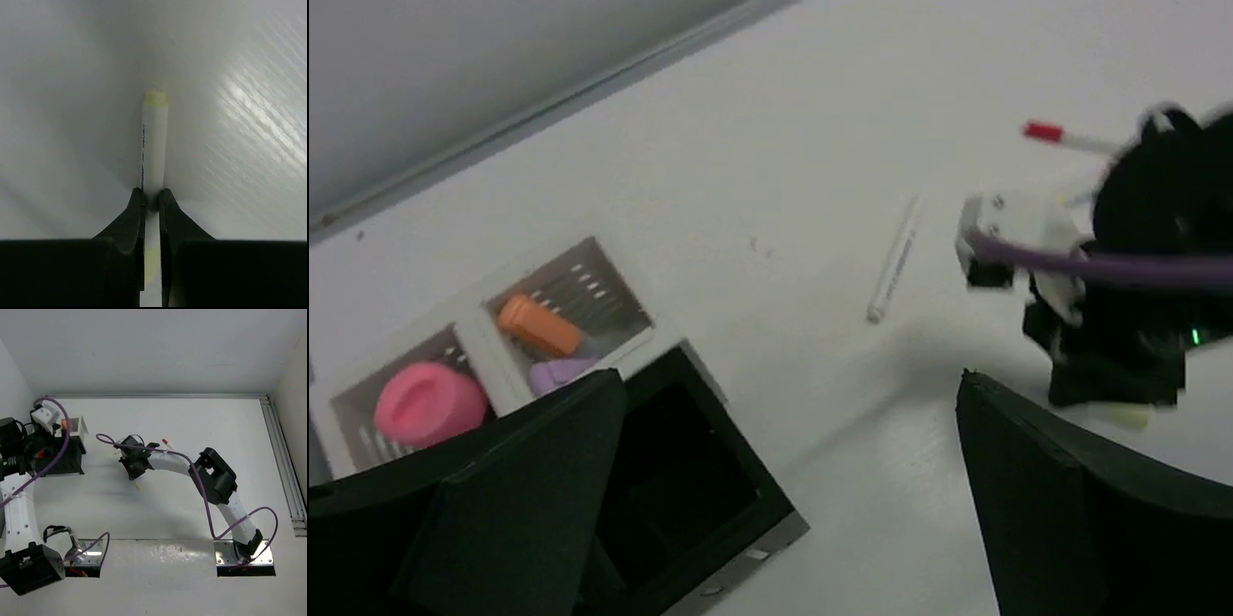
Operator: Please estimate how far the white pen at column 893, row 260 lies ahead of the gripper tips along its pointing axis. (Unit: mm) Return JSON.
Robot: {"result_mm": 257}
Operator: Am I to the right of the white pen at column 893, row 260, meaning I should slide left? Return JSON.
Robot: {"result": false}
